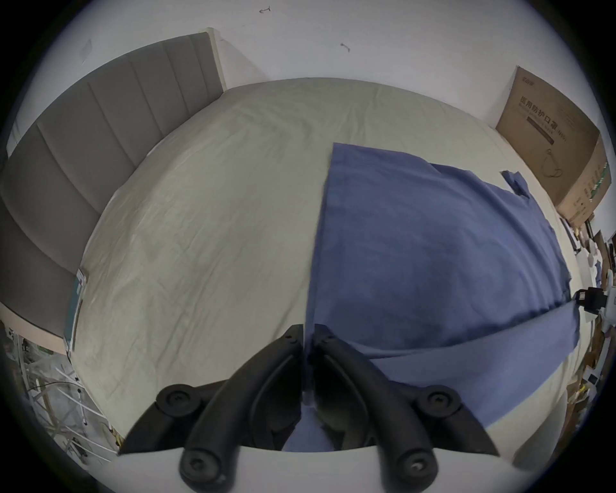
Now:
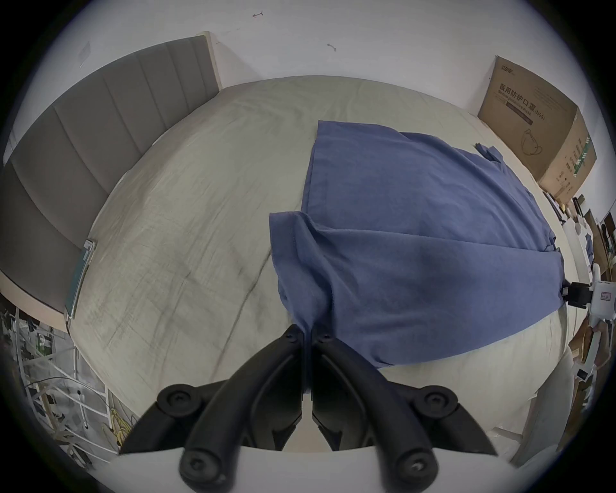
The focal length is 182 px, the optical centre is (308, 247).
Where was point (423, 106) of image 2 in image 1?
[444, 119]
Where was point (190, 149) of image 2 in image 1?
[181, 171]
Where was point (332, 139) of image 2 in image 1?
[349, 171]
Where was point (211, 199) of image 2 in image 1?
[199, 256]
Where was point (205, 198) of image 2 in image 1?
[192, 252]
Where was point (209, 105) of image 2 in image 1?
[209, 109]
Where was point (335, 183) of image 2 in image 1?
[353, 246]
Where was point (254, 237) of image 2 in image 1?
[250, 323]
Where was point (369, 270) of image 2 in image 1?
hidden
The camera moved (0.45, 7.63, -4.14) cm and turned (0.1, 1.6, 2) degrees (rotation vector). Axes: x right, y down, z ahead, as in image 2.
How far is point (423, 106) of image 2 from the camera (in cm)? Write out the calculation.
Same point in image 1: (444, 119)
Lens distortion: too large to triangulate
Estimated depth ≈ 42.7 cm
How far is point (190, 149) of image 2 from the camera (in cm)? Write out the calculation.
Same point in image 1: (181, 171)
Lens distortion: too large to triangulate
Estimated depth ≈ 29.2 cm
